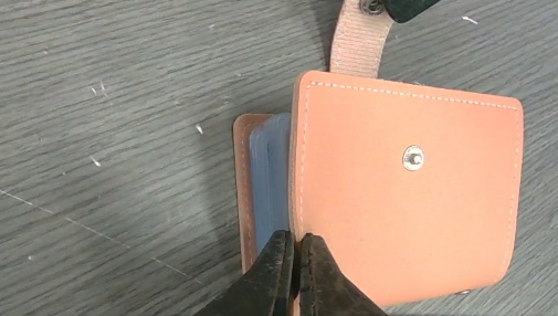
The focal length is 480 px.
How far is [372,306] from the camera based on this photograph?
8.7 cm

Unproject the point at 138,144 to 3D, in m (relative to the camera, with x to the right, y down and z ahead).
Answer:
(-0.044, -0.004, 0.155)

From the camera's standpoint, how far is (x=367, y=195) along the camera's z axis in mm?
146

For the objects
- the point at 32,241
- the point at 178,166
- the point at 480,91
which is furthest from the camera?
the point at 480,91

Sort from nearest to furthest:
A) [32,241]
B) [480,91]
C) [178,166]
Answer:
1. [32,241]
2. [178,166]
3. [480,91]

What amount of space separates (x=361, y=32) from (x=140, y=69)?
0.081 meters

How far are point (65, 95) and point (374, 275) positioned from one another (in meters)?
0.110

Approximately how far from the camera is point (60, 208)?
142 millimetres

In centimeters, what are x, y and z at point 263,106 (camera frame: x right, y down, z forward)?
(-0.5, -1.8, 17.5)

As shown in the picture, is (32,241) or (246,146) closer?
(32,241)

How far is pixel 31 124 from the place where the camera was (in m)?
0.143

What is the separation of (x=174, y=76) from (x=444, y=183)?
0.321 feet

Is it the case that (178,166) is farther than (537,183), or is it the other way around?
(537,183)

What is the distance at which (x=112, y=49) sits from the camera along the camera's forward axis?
0.511 feet

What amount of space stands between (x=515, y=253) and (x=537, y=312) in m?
0.032

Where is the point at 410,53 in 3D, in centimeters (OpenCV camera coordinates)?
(5.7, -4.5, 20.8)

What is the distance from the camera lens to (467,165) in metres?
0.163

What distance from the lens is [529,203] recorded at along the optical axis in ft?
0.746

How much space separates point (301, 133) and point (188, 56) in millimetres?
55

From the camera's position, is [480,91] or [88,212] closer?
[88,212]

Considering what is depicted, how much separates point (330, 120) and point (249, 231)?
0.167ft

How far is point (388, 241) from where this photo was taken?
0.151 m

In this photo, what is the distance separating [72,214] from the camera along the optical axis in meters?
0.143
